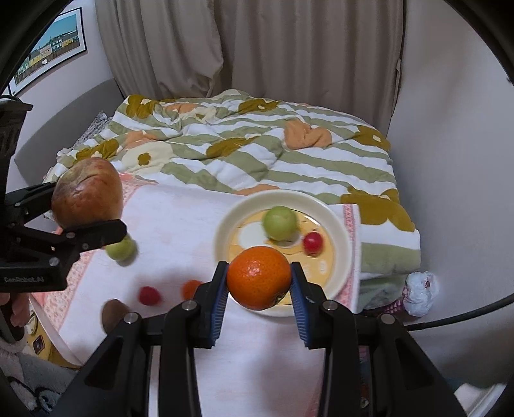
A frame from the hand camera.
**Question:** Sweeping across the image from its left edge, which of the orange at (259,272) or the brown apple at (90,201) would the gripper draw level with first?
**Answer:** the brown apple

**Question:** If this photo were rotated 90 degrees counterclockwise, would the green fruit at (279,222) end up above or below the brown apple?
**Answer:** above

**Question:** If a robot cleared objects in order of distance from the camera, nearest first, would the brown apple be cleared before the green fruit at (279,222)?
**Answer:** yes

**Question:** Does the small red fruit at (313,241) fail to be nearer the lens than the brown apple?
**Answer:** yes

